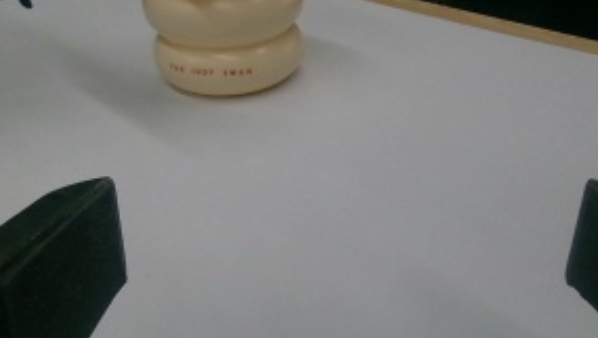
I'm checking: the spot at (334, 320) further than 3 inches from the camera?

Yes.

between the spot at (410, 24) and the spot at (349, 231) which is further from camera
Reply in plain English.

Of the spot at (410, 24) and the spot at (349, 231), the more remote from the camera is the spot at (410, 24).

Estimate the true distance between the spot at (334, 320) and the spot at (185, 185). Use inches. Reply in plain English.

The estimated distance from the spot at (185, 185) to the spot at (334, 320) is 4.1 inches.

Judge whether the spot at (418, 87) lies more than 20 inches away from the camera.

No.

